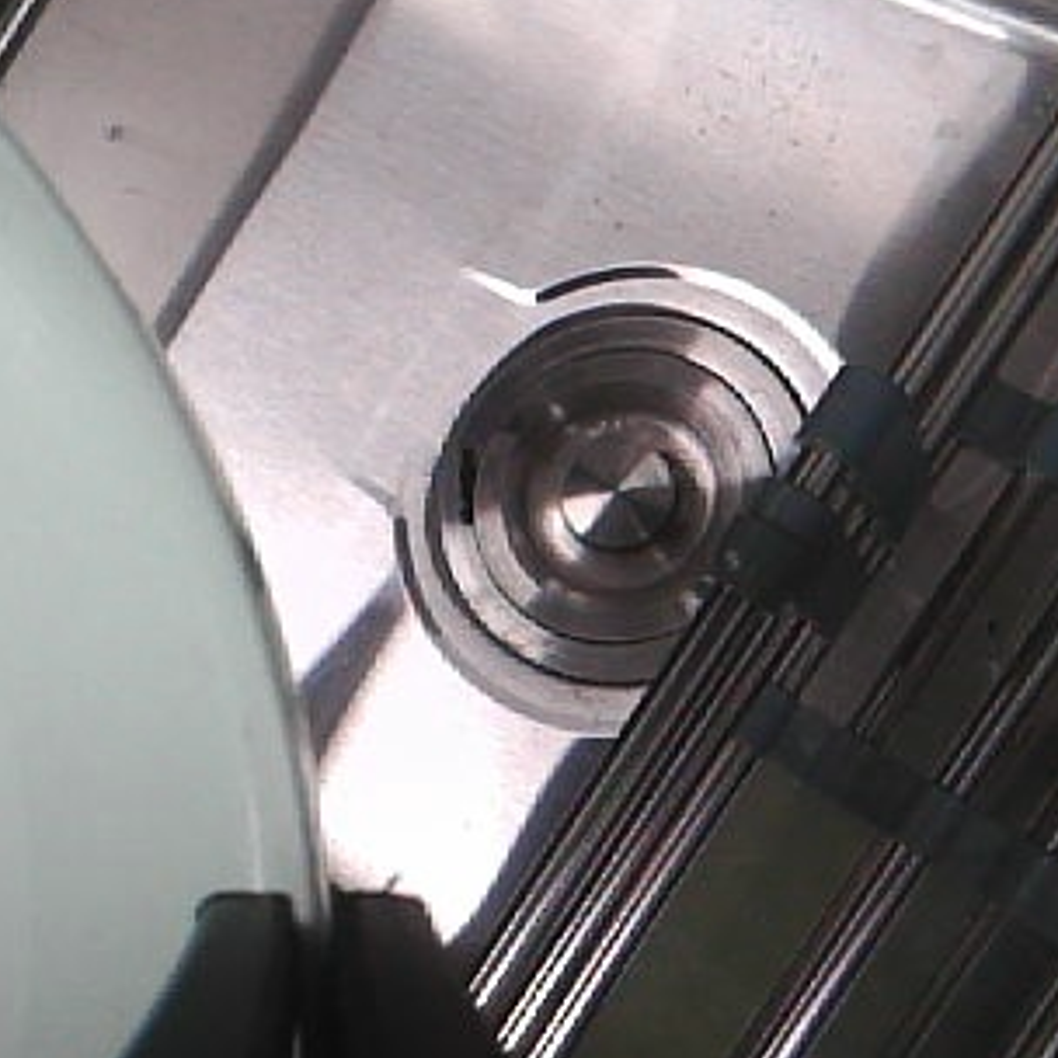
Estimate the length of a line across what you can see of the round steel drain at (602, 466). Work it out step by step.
Actual size ≈ 13.6 cm
Edge pixels: (479, 679), (713, 275)
Size in pixels = √((713 − 479)² + (679 − 275)²) = 467 px
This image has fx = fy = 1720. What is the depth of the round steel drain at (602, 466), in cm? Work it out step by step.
Distance from the camera = focal length × actual size ÷ size in pixels = 1720 × 13.6 ÷ 467 = 50.1 cm
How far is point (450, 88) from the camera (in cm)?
54.5
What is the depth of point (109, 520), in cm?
14.0
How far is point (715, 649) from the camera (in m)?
0.297
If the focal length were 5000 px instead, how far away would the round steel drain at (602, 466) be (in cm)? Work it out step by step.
Distance from the camera = focal length × actual size ÷ size in pixels = 5000 × 13.6 ÷ 467 = 145.6 cm
